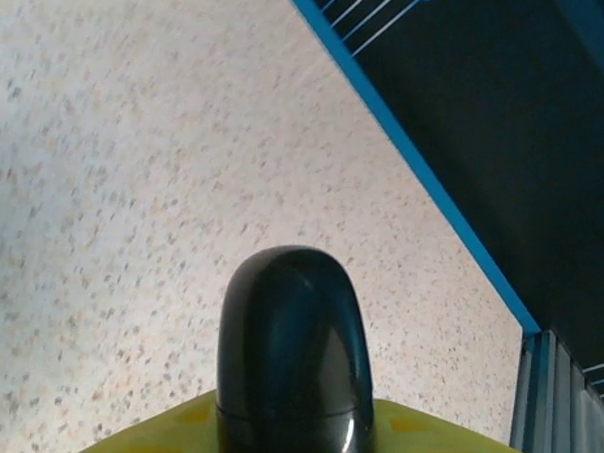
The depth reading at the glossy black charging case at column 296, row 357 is 6.2 centimetres.
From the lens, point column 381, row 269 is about 36.1 centimetres away.
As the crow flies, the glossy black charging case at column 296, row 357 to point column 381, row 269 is 30.5 centimetres.
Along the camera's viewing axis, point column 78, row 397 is 17.6 centimetres out.
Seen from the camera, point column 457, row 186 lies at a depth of 53.9 centimetres.
